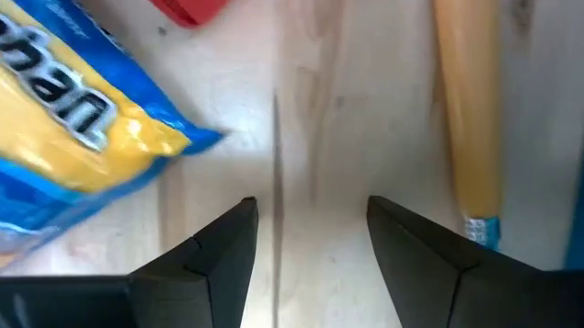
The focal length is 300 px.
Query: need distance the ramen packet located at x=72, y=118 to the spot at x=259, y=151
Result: 2.1 in
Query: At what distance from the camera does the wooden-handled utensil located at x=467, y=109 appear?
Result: 3.5 in
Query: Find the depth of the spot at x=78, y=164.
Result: 2.9 in
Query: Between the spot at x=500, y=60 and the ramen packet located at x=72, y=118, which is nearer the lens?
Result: the ramen packet located at x=72, y=118
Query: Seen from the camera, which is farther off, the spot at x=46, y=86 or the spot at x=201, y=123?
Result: the spot at x=201, y=123
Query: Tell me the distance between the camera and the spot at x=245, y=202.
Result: 3.9 in
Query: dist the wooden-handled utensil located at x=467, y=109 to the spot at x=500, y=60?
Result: 0.9 in
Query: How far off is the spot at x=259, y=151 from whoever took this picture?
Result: 4.0 in
